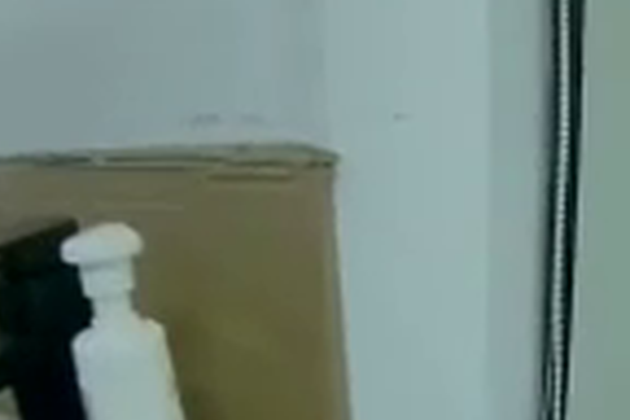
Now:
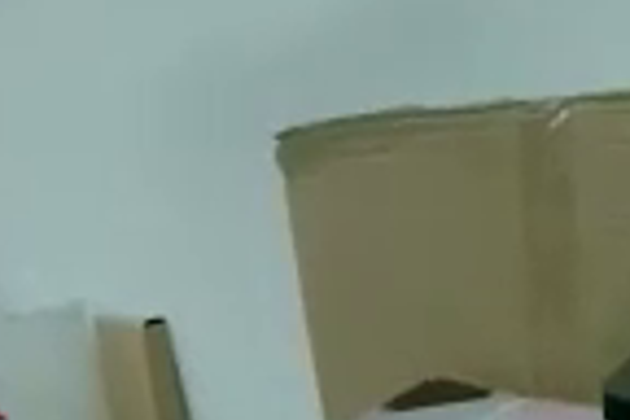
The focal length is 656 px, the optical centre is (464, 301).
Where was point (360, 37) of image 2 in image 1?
out of view
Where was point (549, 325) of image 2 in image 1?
hidden
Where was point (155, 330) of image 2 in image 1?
out of view
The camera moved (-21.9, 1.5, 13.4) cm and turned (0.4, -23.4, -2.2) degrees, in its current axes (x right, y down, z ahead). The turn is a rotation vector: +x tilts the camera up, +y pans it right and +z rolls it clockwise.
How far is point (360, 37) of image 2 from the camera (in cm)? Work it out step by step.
Same point in image 1: out of view, so can't triangulate
Depth ≈ 52.6 cm
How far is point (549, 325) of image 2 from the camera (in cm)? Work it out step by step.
Same point in image 1: hidden, so can't triangulate
Depth ≈ 45.8 cm
